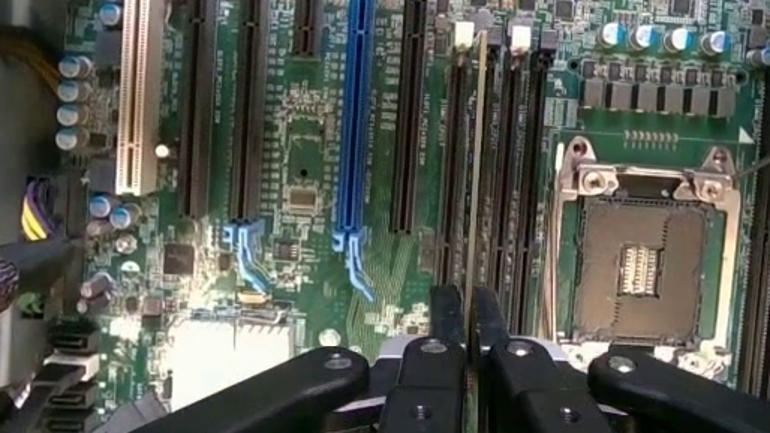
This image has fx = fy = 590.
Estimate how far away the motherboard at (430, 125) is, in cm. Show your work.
Physical size ≈ 26.9 cm
Endpoints: (59, 144), (761, 110)
Size in pixels = √((761 − 59)² + (144 − 110)²) = 703 px
Distance = focal length × physical size / size in pixels = 590 × 26.9 / 703 = 22.6 cm
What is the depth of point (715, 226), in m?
0.232
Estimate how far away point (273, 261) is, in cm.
23.1
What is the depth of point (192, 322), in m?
0.225
